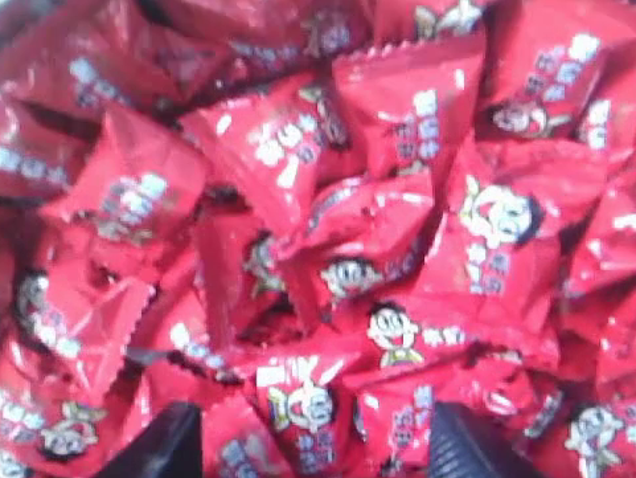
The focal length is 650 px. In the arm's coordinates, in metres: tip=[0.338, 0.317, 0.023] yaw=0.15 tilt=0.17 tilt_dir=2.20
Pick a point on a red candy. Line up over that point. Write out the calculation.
Red candy: pixel (304, 411)
Where the gripper would land: (320, 413)
Error right in the image: about -0.004 m
Error up in the image: about 0.001 m
Image right, in the arm's axes = (cos(yaw), sin(yaw)) = (cos(0.15), sin(0.15)) = (0.989, 0.149)
Image up, in the arm's axes = (-sin(yaw), cos(yaw)) = (-0.149, 0.989)
Move = error right * image right + error up * image up = -0.004 * (0.989, 0.149) + 0.001 * (-0.149, 0.989) = (-0.004, 0.000) m
Target = tip + move = (0.338, 0.317) + (-0.004, 0.000) = (0.334, 0.317) m
Distance to move = sqrt((-0.004)^2 + 0.000^2) = 0.004 m
Lined up already (within 0.02 m)? 0.004 < 0.02, so yes
